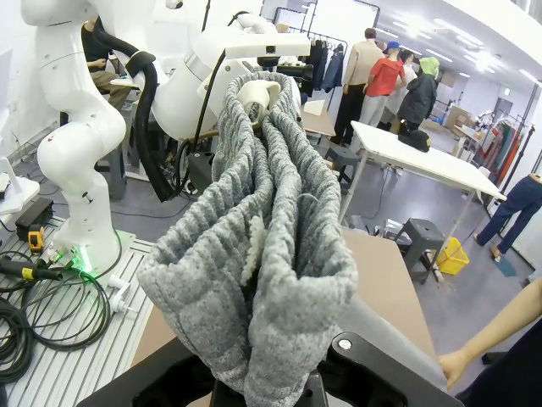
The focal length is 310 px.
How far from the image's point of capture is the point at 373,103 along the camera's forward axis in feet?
11.786

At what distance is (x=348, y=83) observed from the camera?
12.704 feet

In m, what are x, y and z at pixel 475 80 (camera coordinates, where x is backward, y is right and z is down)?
(-4.604, 3.913, -2.494)

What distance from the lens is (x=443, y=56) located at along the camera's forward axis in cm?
454.9

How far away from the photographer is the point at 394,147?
180.4cm

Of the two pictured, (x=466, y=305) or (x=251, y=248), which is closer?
(x=251, y=248)

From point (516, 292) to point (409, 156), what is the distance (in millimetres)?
1916

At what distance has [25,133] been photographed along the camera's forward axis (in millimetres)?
2256

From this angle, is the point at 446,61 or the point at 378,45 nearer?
the point at 378,45

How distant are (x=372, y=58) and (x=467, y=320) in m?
3.197

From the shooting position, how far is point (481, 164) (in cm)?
399.4

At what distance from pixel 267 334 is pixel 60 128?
0.633 meters

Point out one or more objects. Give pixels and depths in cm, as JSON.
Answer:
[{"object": "ribbed waistband", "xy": [292, 309], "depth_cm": 5.6}]

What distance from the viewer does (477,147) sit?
4171 mm

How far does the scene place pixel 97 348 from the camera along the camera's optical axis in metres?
0.545

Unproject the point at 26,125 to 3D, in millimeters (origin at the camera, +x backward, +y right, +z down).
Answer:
(-2245, -2398, -834)

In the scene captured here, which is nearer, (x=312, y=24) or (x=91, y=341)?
(x=91, y=341)

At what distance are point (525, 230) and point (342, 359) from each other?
392.8 centimetres
